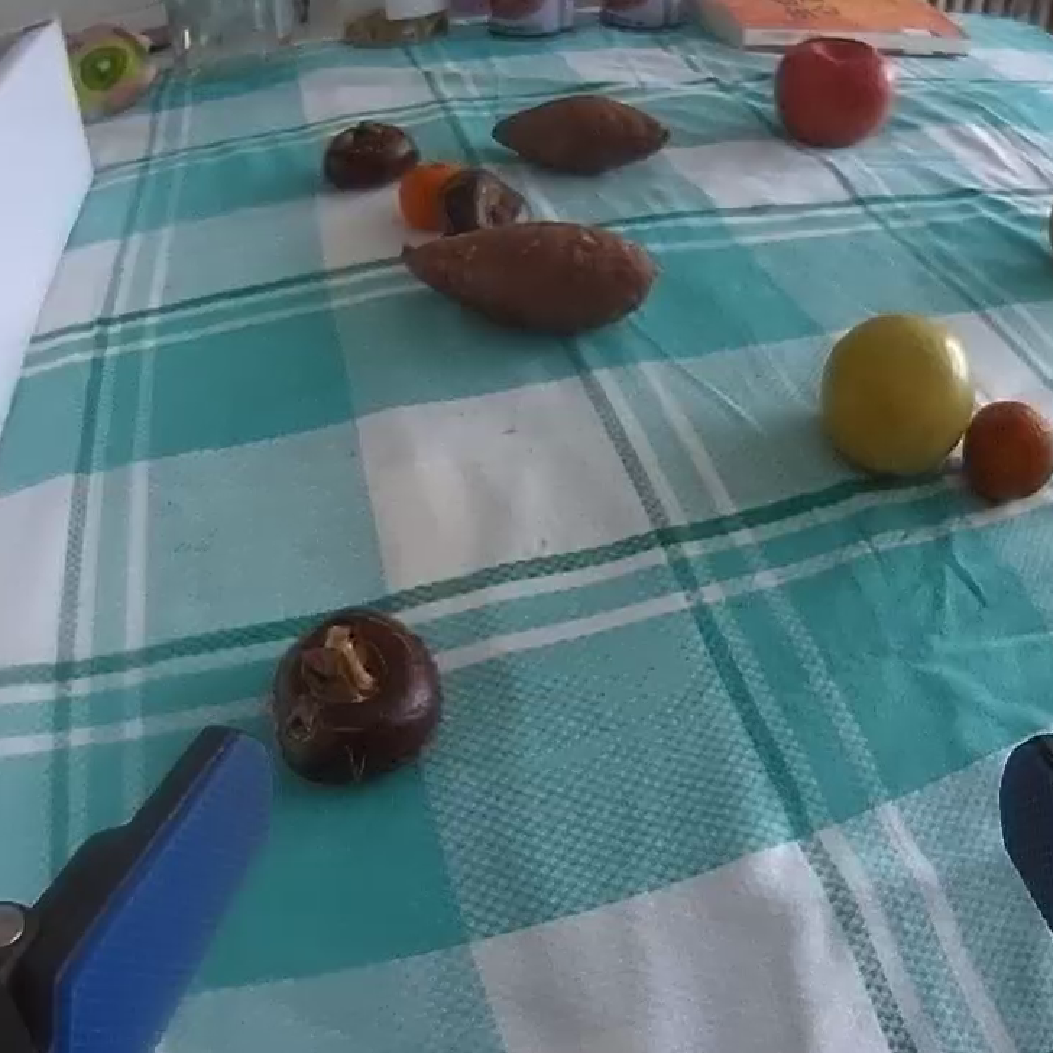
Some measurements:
### Based on this photo, what's the distance between the small orange fruit near (x=1005, y=443) and the red apple near (x=838, y=83)?
26.1 centimeters

### Could you tell me the width of the yellow-green fruit near (x=894, y=397)?
4.9 centimeters

### Who is nearer to the camera, the red apple or the small orange fruit near (x=1005, y=443)?
the small orange fruit

